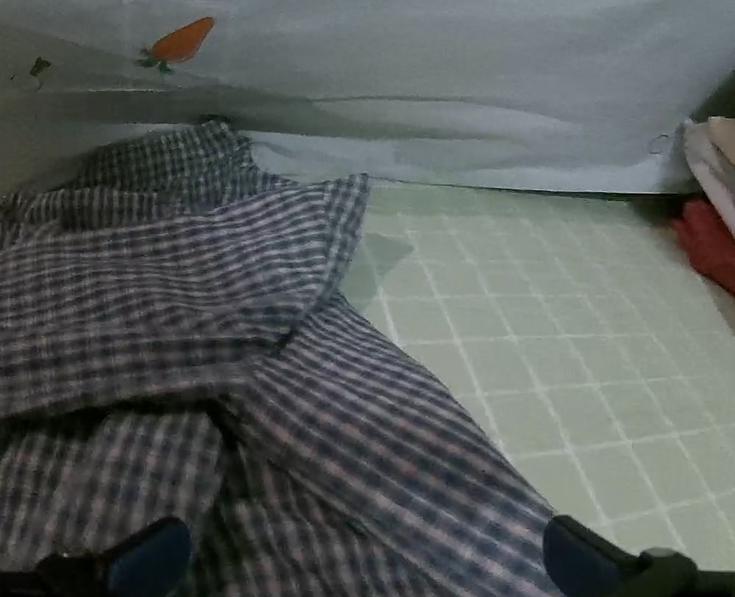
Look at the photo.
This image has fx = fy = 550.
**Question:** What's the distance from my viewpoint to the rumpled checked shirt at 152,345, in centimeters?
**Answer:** Close to 24.7 cm.

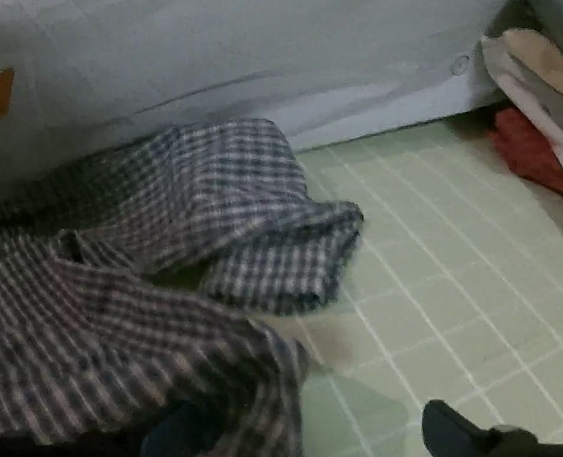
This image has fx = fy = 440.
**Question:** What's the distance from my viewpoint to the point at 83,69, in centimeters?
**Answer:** Close to 29.1 cm.

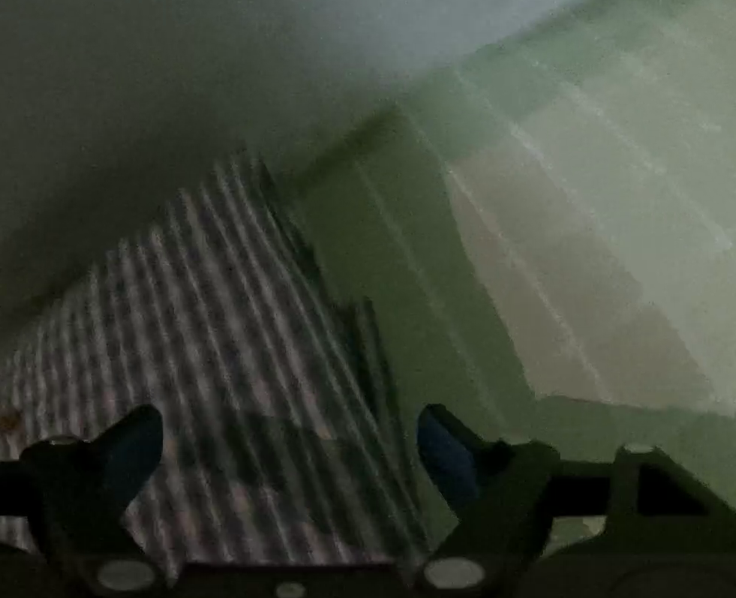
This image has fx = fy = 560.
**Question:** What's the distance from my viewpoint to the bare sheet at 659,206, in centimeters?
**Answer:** Close to 21.6 cm.

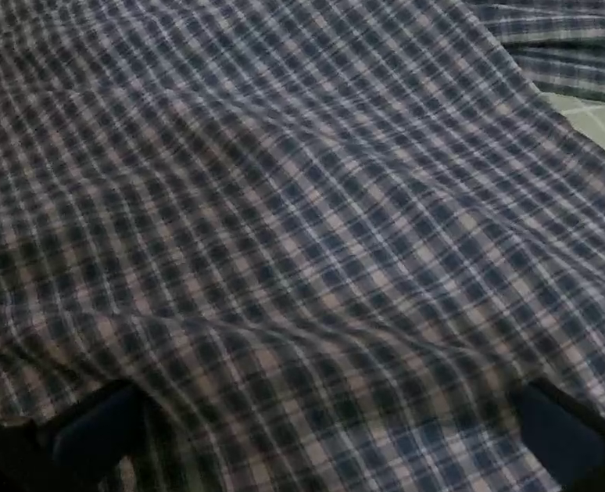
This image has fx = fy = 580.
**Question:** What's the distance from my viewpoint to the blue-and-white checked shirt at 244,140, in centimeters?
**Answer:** Close to 18.6 cm.

